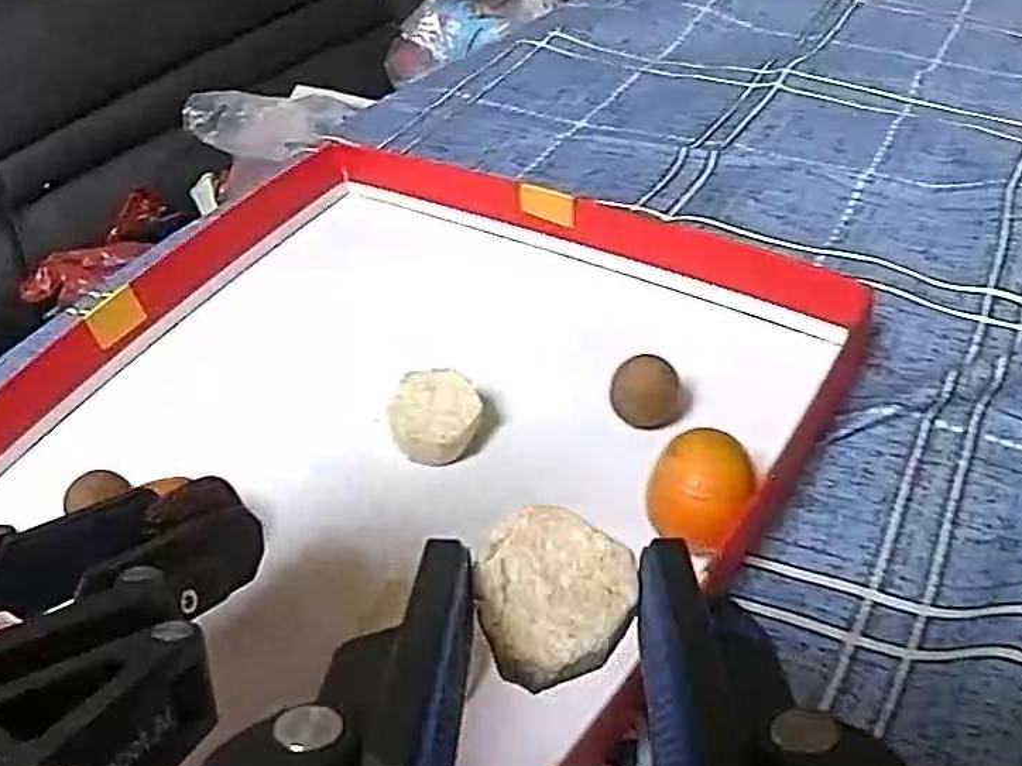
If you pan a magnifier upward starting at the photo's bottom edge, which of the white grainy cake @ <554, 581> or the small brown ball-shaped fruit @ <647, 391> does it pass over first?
The white grainy cake.
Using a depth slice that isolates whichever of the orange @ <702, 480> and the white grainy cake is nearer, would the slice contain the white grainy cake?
Yes.
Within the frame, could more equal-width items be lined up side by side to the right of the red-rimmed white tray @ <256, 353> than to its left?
Yes.
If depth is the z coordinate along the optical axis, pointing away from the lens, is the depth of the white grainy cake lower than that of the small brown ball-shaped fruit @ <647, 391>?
Yes.
